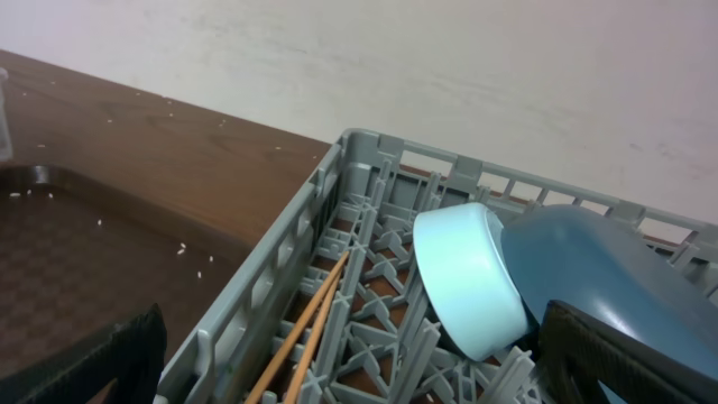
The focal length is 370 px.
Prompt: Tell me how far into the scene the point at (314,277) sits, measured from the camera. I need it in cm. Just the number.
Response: 33.4

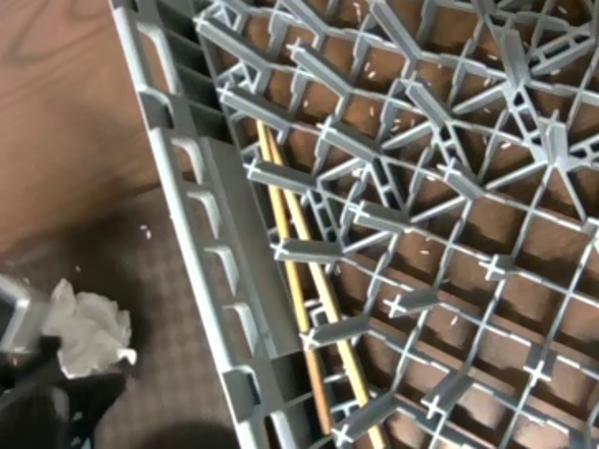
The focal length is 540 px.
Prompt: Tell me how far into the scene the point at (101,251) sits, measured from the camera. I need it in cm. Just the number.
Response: 49.6

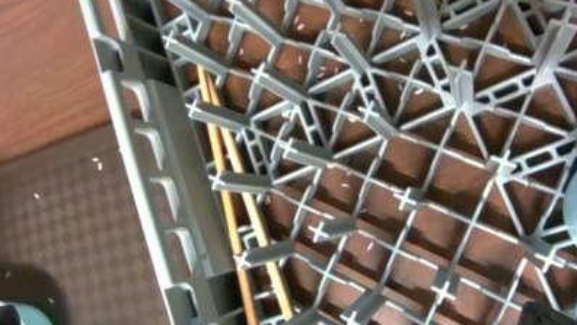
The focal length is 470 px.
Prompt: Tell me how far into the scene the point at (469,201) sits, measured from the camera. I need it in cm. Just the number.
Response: 32.5

